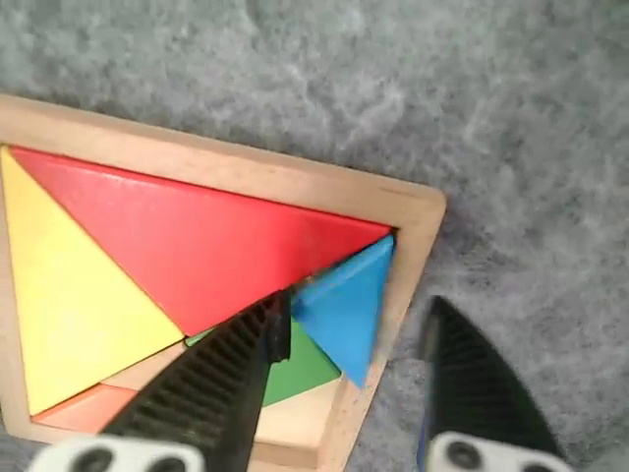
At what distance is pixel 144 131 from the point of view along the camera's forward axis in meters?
0.110

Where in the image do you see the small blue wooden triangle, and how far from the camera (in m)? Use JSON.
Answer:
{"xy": [339, 289], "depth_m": 0.121}

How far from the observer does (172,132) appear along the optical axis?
4.44 inches

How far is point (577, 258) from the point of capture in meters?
0.133

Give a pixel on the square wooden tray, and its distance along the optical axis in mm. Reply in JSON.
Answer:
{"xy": [296, 177], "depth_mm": 114}

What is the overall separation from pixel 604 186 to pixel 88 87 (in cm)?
14.0

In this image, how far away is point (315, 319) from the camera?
0.126m

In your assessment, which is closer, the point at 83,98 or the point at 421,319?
the point at 83,98

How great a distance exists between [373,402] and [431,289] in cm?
5.2

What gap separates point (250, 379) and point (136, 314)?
0.056 metres

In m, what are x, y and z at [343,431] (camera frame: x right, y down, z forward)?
(0.012, 0.070, 0.156)

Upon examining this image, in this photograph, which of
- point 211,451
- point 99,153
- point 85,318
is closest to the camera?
point 211,451

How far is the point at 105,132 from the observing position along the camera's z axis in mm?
109

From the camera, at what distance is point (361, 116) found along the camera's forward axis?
116 mm

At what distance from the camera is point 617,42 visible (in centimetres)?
10.7

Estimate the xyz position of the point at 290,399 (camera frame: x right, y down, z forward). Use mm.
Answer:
(-7, 60, 160)

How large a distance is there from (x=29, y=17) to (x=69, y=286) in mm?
71

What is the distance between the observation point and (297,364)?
14.1cm
